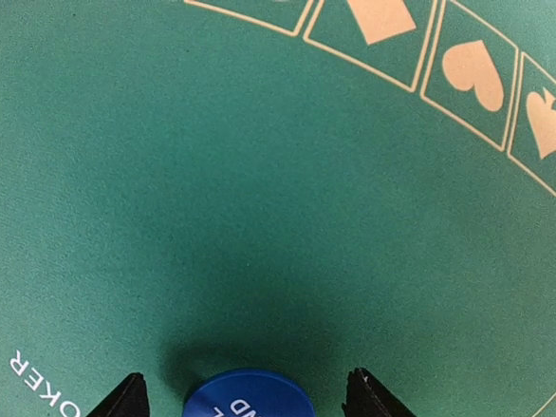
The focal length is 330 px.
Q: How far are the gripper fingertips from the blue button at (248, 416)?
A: About 1.5 centimetres.
